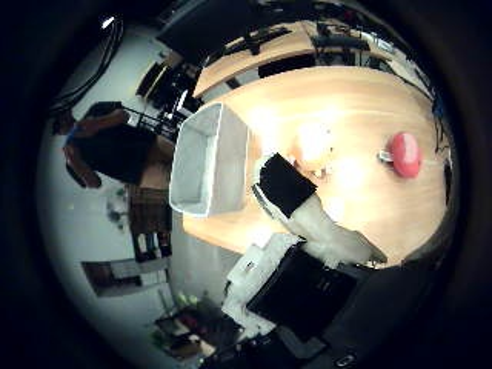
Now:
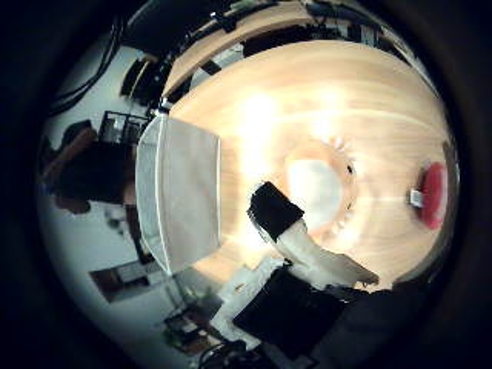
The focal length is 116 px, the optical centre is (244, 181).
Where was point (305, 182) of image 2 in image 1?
[306, 136]
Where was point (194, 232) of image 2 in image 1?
[230, 186]
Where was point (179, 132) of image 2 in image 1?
[229, 118]
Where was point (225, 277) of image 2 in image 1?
[243, 243]
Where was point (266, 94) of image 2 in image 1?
[281, 103]
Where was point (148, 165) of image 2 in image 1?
[186, 144]
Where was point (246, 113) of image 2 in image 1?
[268, 114]
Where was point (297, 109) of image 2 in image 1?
[300, 112]
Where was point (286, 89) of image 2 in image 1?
[294, 101]
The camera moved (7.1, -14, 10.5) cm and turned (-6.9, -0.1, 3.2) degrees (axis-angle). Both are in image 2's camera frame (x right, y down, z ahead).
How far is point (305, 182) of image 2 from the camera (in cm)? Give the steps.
In image 1: (306, 136)
Lens distortion: too large to triangulate
Depth by eye ≈ 11.6 cm
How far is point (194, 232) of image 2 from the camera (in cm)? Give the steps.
In image 1: (230, 186)
Lens distortion: too large to triangulate
Depth by eye ≈ 23.4 cm
